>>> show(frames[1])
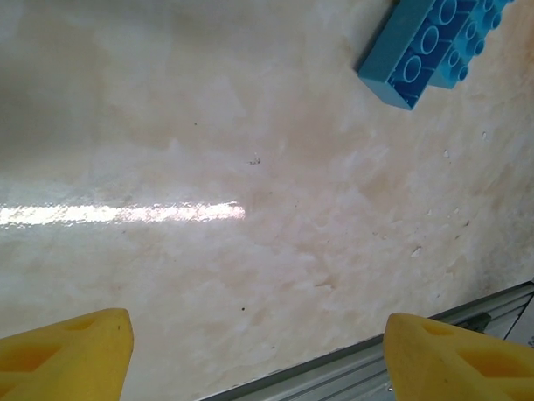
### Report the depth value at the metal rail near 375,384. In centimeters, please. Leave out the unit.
42.7

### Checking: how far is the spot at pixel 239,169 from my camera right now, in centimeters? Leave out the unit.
17.3

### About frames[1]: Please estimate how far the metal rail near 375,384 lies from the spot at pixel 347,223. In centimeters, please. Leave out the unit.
29.2

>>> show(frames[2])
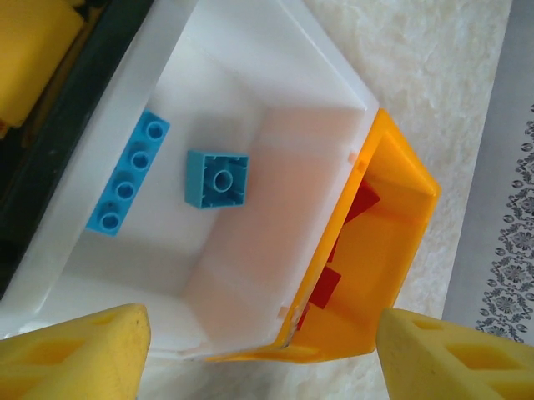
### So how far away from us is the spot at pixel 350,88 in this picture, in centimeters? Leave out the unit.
16.2

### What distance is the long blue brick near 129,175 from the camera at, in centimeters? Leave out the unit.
15.9

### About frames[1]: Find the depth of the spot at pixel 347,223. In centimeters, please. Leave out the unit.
24.3

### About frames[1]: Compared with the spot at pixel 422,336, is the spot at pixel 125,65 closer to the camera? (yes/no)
no

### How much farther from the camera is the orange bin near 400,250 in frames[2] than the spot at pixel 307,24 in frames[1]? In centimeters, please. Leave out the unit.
9.8

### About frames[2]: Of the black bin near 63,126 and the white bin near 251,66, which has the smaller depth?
black bin

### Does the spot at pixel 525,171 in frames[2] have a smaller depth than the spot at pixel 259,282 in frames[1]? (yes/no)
no

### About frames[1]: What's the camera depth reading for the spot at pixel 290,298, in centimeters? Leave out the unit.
24.5

